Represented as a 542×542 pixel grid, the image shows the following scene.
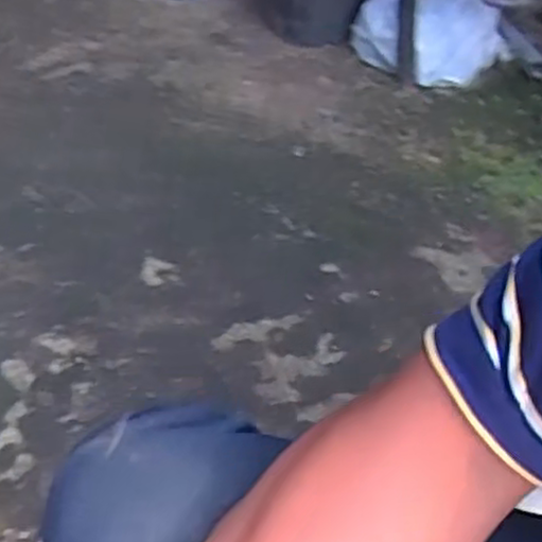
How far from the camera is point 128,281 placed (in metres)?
1.211

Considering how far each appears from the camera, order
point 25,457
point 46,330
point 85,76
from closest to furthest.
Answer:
point 25,457 → point 46,330 → point 85,76

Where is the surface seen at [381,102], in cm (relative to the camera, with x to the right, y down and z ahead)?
(21.0, -32.0, 149.2)

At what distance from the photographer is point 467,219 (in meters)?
1.240

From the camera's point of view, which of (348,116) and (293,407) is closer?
(293,407)

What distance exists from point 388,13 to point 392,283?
0.633 m

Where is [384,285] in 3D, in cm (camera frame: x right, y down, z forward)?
(16.7, 2.2, 115.9)

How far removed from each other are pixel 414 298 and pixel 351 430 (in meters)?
0.804

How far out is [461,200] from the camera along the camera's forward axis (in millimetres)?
1265

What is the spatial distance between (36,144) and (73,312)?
47.2 cm

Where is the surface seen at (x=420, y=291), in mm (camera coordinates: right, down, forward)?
(217, 29, 1143)

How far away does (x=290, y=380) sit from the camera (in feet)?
3.460

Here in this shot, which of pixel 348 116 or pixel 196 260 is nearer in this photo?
pixel 196 260

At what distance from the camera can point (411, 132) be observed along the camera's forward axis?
141.6cm

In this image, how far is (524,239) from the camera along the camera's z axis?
121.8 cm

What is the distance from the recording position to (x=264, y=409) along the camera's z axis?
3.334ft

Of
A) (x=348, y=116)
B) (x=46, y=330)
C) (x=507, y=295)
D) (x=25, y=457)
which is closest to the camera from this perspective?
(x=507, y=295)

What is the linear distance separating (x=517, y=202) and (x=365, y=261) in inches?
10.78

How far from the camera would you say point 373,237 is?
4.080ft

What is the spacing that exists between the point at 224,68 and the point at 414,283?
0.673 meters

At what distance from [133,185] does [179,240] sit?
0.180 meters

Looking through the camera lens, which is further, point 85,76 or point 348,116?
point 85,76

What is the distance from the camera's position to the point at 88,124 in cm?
150.6
